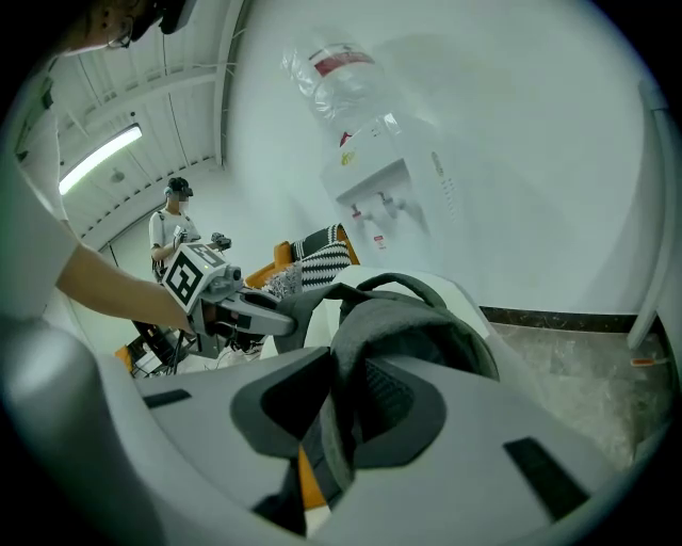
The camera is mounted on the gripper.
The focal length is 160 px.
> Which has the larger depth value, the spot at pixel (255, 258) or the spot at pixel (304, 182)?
The spot at pixel (255, 258)
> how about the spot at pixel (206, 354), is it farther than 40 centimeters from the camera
No
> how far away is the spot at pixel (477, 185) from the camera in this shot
39.7 centimeters
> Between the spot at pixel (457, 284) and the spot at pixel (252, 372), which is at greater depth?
The spot at pixel (457, 284)
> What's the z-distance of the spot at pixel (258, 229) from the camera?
258.9 centimeters
